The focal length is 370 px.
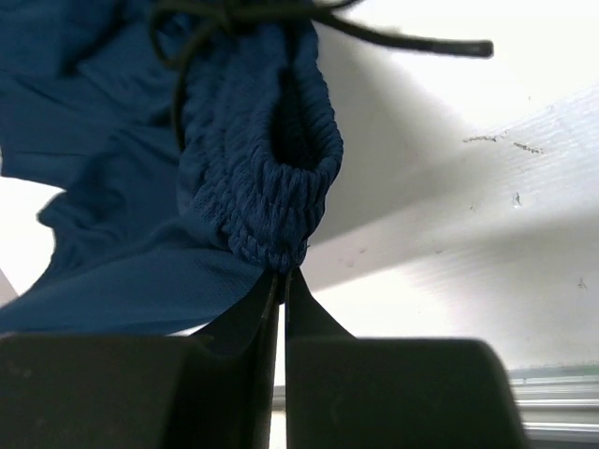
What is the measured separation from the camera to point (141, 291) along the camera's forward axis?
247mm

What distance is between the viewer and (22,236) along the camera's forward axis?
56.6 centimetres

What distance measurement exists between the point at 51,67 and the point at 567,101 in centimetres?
37.6

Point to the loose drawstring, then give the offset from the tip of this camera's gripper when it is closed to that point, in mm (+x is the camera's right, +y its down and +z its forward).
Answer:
(402,39), offset (60, -116, 40)

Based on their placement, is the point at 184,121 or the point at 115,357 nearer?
the point at 115,357

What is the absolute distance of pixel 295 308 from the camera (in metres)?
0.097

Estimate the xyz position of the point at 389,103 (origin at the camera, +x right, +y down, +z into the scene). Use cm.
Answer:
(5.1, -7.1, 20.6)

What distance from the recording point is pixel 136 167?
12.63 inches

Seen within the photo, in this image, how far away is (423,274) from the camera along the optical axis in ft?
0.780

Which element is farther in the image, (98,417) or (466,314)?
(466,314)

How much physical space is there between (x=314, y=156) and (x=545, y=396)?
20.9 centimetres

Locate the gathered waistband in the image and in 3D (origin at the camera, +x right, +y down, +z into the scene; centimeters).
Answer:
[271, 178], at (-1.1, -2.0, 14.0)

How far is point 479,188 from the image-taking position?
0.199 m

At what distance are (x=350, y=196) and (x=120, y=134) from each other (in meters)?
0.210

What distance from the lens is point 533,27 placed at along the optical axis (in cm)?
16.0

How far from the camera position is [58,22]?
27.7cm

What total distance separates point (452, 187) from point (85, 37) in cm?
29.2

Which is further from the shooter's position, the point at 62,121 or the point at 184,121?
the point at 62,121

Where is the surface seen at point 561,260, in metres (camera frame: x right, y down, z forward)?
(0.138, 0.016, 0.192)
